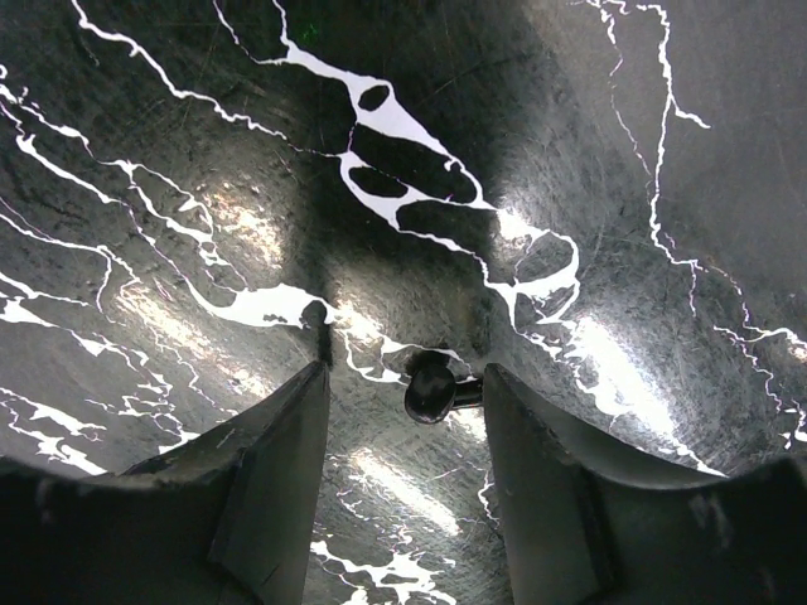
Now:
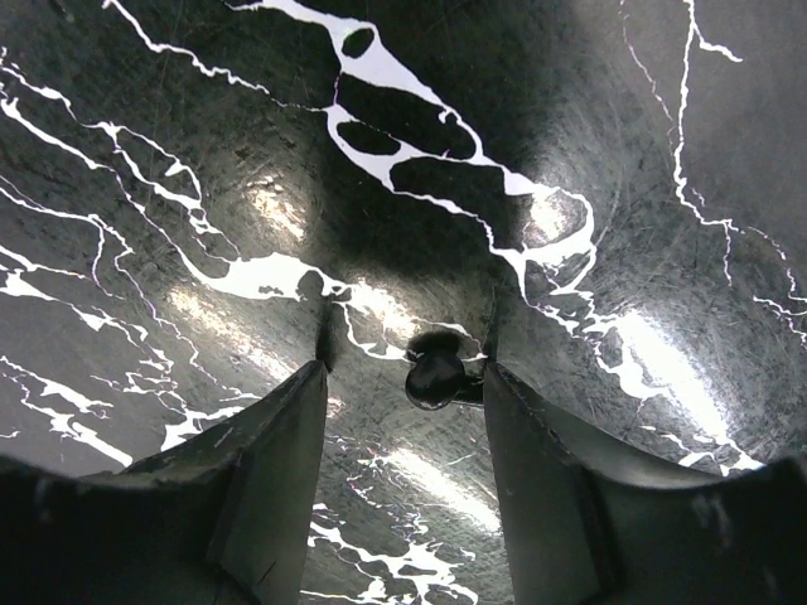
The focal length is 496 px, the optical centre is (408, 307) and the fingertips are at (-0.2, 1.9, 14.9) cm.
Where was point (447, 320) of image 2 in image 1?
[441, 346]
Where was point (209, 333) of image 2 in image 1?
[211, 358]
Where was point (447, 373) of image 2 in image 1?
[444, 383]
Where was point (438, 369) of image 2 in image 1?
[436, 381]
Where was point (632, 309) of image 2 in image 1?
[609, 336]
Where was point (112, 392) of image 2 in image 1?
[107, 415]
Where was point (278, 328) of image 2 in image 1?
[279, 353]
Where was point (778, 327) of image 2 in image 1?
[733, 352]
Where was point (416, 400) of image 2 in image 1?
[415, 412]
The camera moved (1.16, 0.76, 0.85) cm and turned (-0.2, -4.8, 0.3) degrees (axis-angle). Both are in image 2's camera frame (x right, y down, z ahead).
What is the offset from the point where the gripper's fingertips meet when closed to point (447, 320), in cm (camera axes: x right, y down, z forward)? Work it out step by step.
Match in image 1: (441, 346)
Lens distortion: small
Without the rotation = (441, 346) rotated by (0.2, 4.8, -0.3) degrees = (483, 344)
Disparity in x = 483 − 447 = 36 px
Pixels from centre = 483 − 408 = 75 px
Depth = (focal length × move right − pixels from centre × move ahead) ÷ disparity = (496 × 1.16 − 75 × 0.85) ÷ 36 = (575.36 − 63.75) ÷ 36 = 511.61 ÷ 36 = 14.2 cm
Right of the camera = (x − centre x) × depth ÷ focal length = (447 − 408) × 14.2 ÷ 496 = 1.1 cm
Down from the camera = (y − centre y) × depth ÷ focal length = (320 − 307) × 14.2 ÷ 496 = 0.4 cm
From the fingertips = (right, down, depth) − fingertips = (1.1, 0.4, 14.2) − (-0.2, 1.9, 14.9) = (1.3, -1.5, -0.7) cm
Between the fingers? maybe
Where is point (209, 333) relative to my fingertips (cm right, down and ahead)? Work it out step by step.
Match in image 1: (211, 358)
Lens distortion: small
Without the rotation = (211, 358) rotated by (0.2, 4.8, -0.3) degrees = (258, 356)
Disparity in x = 258 − 209 = 49 px
Pixels from centre = 258 − 408 = -150 px
Depth = (focal length × move right − pixels from centre × move ahead) ÷ disparity = (496 × 1.16 − (-150) × 0.85) ÷ 49 = (575.36 − (-127.5)) ÷ 49 = 702.86 ÷ 49 = 14.3 cm
Right of the camera = (x − centre x) × depth ÷ focal length = (209 − 408) × 14.3 ÷ 496 = -5.7 cm
Down from the camera = (y − centre y) × depth ÷ focal length = (333 − 307) × 14.3 ÷ 496 = 0.7 cm
From the fingertips = (right, down, depth) − fingertips = (-5.7, 0.7, 14.3) − (-0.2, 1.9, 14.9) = (-5.5, -1.2, -0.6) cm
Between the fingers? no
